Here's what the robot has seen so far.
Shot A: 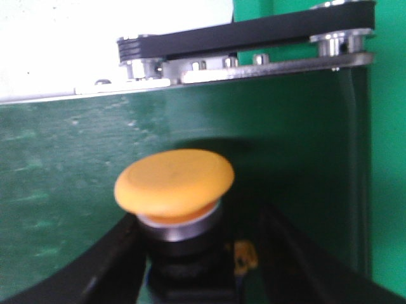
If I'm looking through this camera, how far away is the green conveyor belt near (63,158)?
Approximately 0.143 meters.
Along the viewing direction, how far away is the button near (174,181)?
About 0.097 meters from the camera.
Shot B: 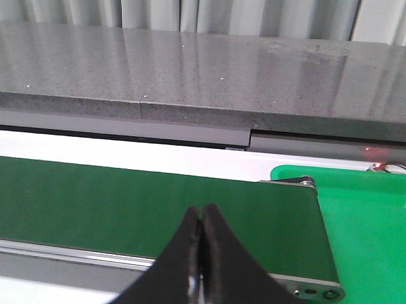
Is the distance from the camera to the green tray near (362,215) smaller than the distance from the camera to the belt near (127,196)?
No
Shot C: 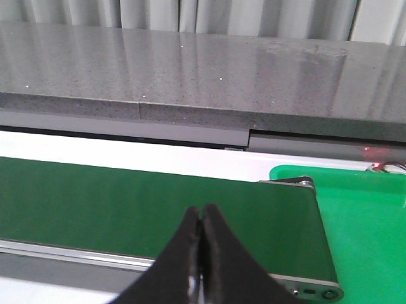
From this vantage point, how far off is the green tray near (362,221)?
The green tray near (362,221) sits about 0.478 meters away.
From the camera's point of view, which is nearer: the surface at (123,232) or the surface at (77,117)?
The surface at (123,232) is in front.
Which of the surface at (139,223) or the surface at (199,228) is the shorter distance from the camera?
Looks like the surface at (199,228).
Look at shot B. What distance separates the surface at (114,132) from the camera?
About 0.657 meters.
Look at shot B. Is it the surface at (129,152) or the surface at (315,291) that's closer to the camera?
The surface at (315,291) is the nearer one.
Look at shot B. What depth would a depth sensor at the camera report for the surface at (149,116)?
Somewhere near 0.624 meters.
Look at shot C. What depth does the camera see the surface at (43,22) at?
I'd estimate 1.189 meters.
